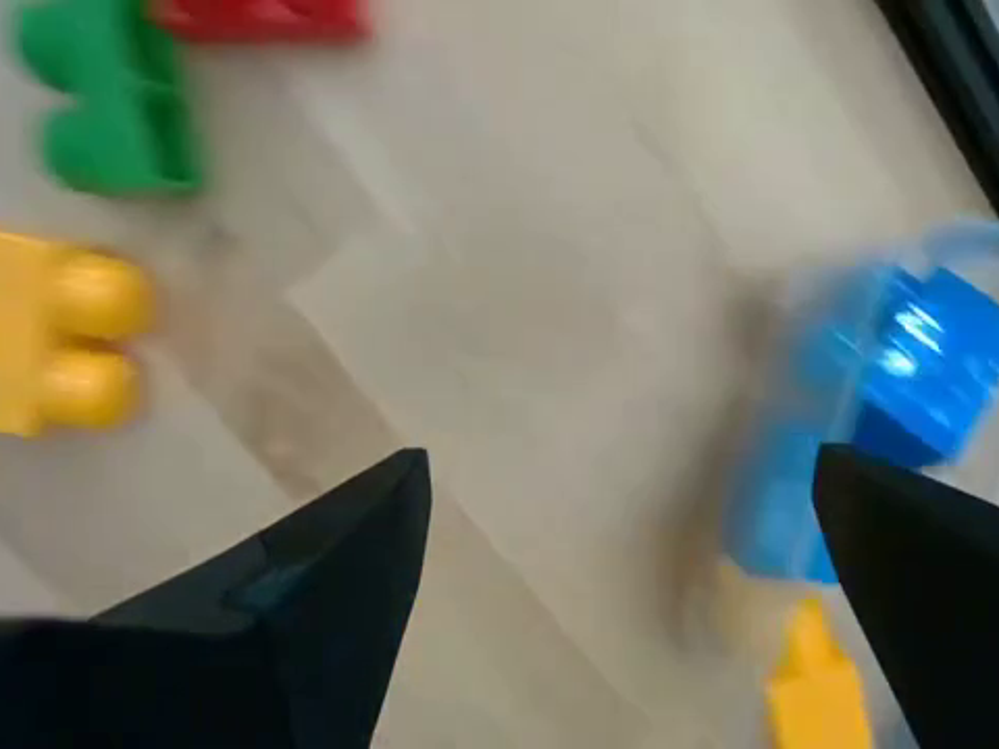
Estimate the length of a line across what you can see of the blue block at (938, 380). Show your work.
Physical size ≈ 4.0 cm
Endpoints: (879, 343), (983, 408)
Size in pixels = sqrt((983 - 879)^2 + (408 - 343)^2) = 123 px
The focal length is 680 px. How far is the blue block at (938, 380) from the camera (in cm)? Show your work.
Depth = focal length * physical size / size in pixels = 680 * 4.0 / 123 = 22.1 cm
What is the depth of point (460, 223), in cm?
24.9
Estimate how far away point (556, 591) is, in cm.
27.6
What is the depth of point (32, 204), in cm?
23.3
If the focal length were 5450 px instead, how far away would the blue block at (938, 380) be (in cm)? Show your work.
Depth = focal length * physical size / size in pixels = 5450 * 4.0 / 123 = 177.2 cm
